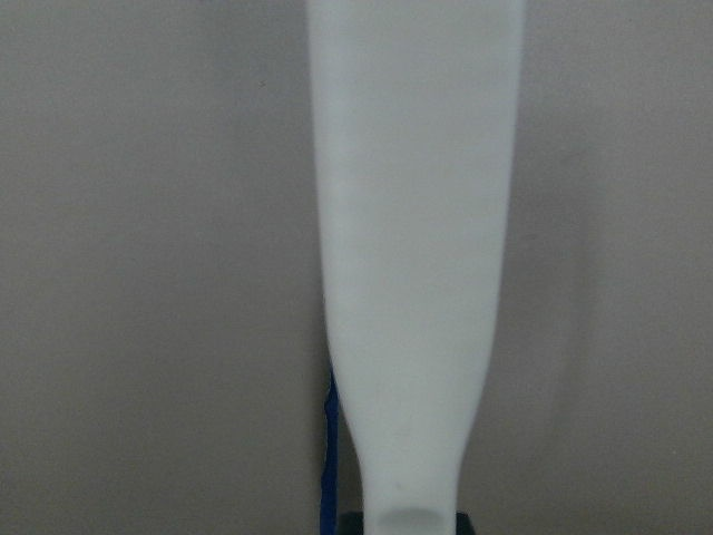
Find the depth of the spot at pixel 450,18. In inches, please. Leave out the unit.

4.7

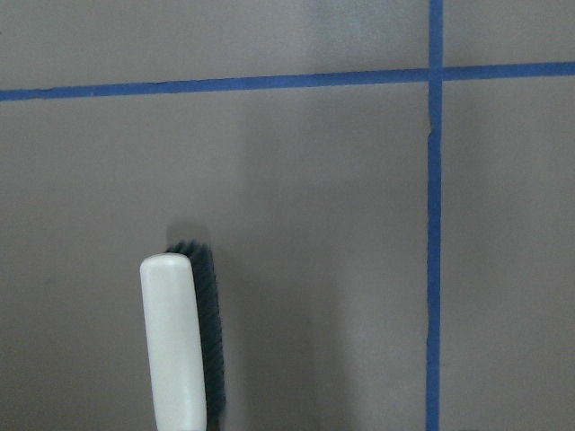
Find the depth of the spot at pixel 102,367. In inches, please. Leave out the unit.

14.6

